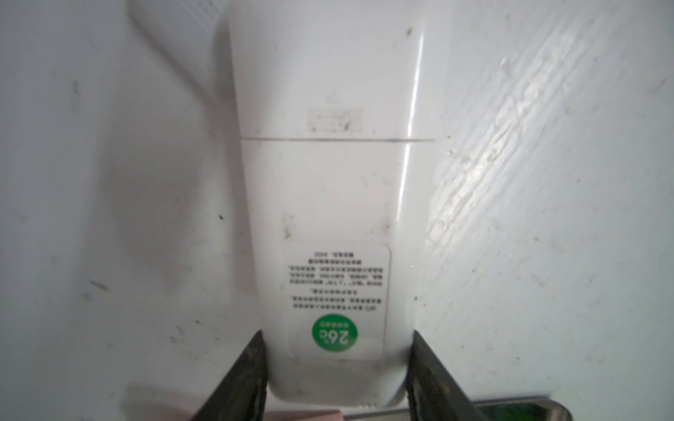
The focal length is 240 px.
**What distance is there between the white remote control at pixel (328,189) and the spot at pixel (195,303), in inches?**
Roughly 4.0 in

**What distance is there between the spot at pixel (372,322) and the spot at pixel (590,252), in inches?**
Roughly 4.1 in

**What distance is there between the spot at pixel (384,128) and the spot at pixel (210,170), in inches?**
Roughly 3.1 in

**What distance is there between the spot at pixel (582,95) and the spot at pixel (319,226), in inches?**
Roughly 4.2 in

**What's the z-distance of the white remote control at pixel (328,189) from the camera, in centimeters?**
Roughly 6.8 cm

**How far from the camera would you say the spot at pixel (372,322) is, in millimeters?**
Roughly 79 mm

